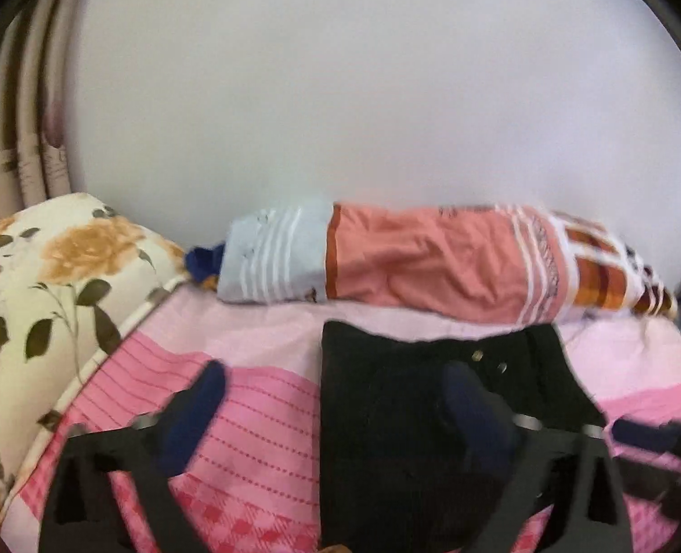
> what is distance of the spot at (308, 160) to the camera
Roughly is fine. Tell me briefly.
Somewhere near 0.42 m.
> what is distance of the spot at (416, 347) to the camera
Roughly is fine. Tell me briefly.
Somewhere near 0.25 m.
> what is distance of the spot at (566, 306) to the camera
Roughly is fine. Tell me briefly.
Somewhere near 0.31 m.
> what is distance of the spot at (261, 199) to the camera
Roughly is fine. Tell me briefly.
Somewhere near 0.46 m.
